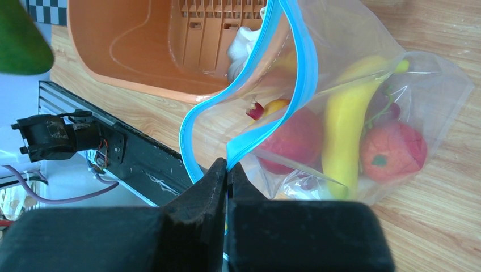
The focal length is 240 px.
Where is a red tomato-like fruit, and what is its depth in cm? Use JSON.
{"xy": [393, 147], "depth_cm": 26.0}
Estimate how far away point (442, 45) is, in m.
0.245
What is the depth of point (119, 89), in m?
0.515
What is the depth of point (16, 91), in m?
0.660
